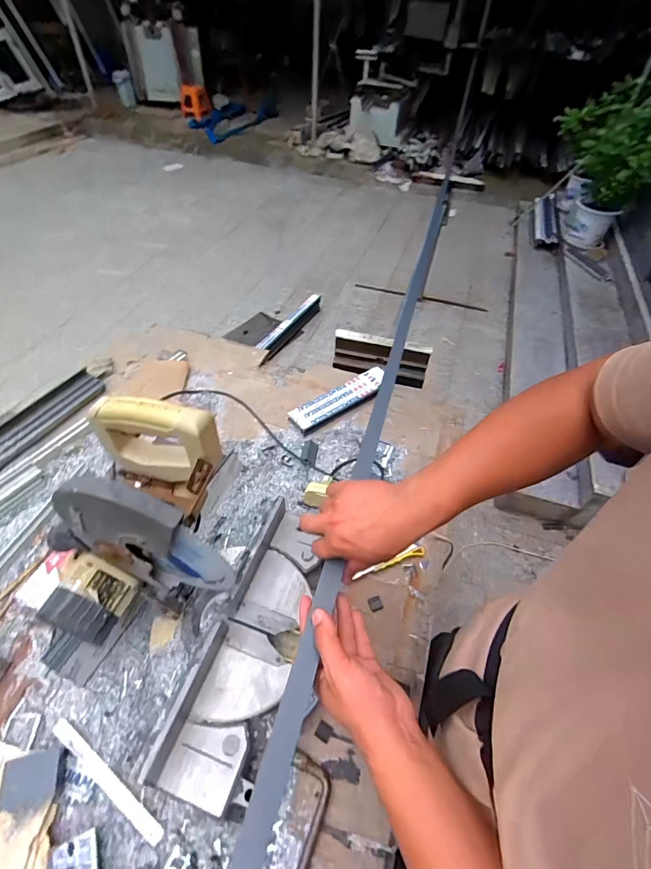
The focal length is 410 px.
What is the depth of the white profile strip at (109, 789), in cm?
63.0
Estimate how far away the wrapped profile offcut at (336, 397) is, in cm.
116.7
